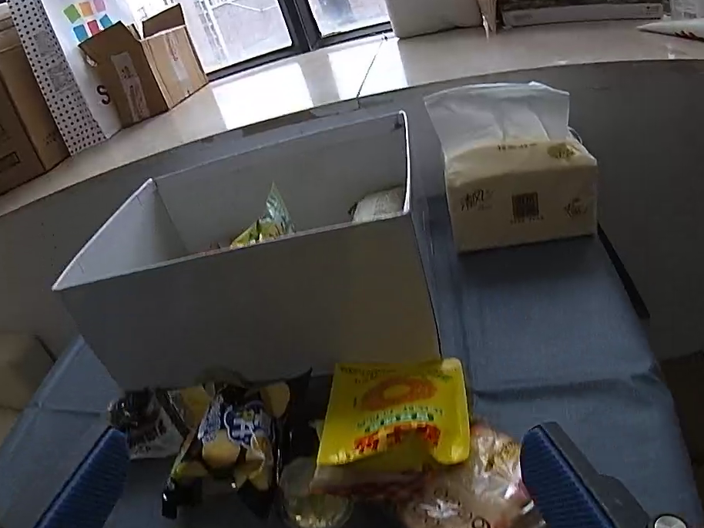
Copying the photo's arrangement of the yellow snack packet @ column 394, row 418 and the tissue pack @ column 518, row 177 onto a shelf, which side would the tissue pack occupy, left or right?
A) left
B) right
B)
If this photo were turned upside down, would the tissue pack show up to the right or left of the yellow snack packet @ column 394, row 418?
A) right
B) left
B)
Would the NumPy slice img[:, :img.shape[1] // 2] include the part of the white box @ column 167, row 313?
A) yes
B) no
A)
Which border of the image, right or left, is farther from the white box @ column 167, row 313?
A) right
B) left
A)
